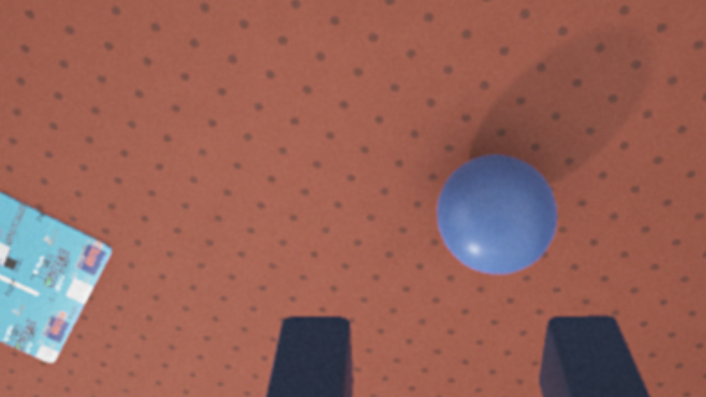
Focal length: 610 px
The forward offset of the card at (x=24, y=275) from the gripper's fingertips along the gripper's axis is 11.4 centimeters.
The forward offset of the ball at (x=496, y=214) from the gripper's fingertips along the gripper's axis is 6.6 centimeters.
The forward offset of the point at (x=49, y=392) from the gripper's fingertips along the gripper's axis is 11.7 centimeters.
